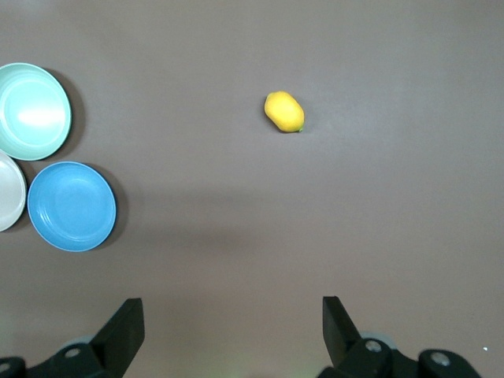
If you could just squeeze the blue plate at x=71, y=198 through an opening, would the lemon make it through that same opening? yes
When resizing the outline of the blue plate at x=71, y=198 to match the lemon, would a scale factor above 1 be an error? yes
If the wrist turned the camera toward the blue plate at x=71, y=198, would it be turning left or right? left
